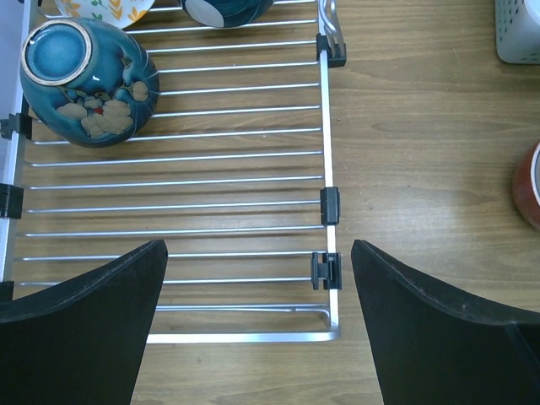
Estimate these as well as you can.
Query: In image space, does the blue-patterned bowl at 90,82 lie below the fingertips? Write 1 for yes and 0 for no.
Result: 0
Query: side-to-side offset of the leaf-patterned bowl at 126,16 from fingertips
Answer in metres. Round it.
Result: left by 0.14
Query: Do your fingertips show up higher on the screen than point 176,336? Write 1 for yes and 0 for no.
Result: 1
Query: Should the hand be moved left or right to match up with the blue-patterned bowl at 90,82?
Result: left
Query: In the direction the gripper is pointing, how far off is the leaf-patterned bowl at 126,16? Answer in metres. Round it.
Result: 0.29
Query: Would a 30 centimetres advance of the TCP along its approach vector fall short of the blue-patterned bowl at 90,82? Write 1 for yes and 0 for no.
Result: 0
